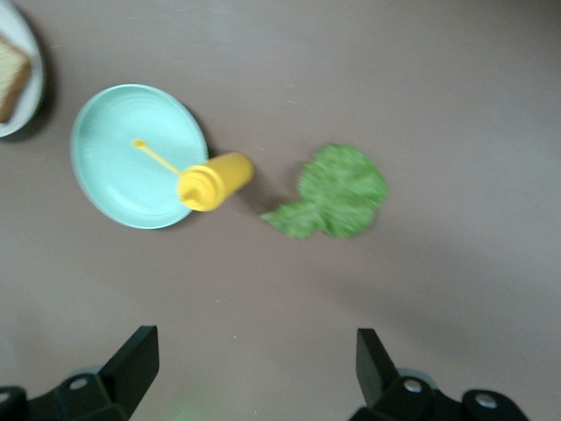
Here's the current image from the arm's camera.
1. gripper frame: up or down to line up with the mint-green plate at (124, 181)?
You'd move up.
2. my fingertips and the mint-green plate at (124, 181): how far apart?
Looks like 41.3 cm.
